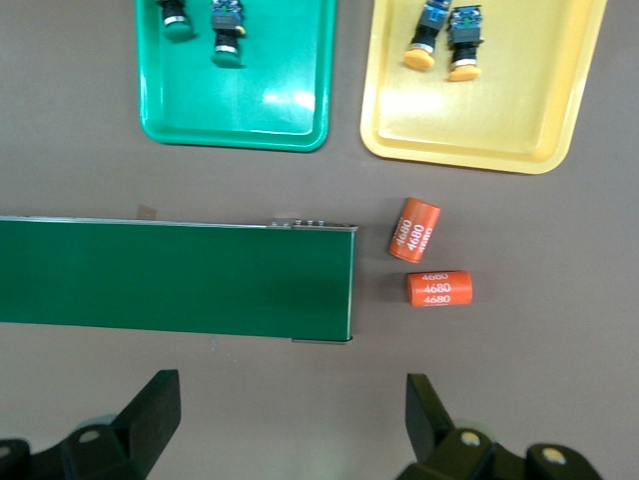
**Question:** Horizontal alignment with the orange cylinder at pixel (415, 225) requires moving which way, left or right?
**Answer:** My answer: right.

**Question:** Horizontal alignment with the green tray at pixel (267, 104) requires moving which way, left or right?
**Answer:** My answer: left.

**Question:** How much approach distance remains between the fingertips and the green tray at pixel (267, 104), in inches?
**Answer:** About 15.2 in along the axis.

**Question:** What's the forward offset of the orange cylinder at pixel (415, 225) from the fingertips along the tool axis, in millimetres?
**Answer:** 360 mm more.

